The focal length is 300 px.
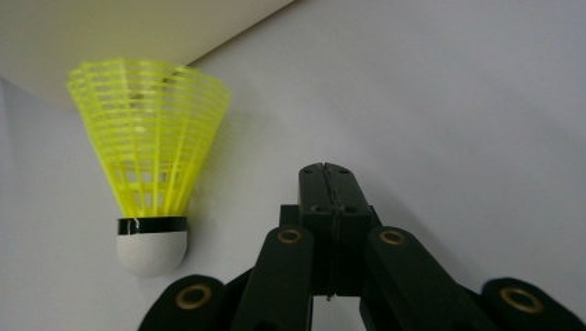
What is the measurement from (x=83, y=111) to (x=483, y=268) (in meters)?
0.16

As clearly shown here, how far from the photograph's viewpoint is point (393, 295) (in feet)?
0.18

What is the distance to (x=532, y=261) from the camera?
0.354 ft

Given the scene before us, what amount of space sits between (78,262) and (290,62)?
0.487 feet

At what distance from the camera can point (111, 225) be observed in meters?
0.15

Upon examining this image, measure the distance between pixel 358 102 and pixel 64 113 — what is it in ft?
0.59

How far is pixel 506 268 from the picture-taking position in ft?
0.36

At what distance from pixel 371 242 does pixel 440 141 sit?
8.6 centimetres

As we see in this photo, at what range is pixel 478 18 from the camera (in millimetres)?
157

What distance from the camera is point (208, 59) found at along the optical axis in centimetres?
18.2

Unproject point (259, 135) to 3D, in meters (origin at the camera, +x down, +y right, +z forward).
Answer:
(-0.015, -0.017, 0.153)

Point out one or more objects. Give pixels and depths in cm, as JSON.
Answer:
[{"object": "shuttlecock", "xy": [148, 162], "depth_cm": 11.6}]

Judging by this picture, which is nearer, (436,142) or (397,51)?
(436,142)

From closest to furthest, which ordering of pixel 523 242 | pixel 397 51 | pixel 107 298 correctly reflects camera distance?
pixel 523 242, pixel 107 298, pixel 397 51

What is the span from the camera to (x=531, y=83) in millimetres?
136

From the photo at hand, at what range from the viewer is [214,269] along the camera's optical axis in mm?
129

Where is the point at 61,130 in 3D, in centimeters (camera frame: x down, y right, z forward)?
(-2.1, -14.1, 18.2)

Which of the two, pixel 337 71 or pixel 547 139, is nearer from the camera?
pixel 547 139
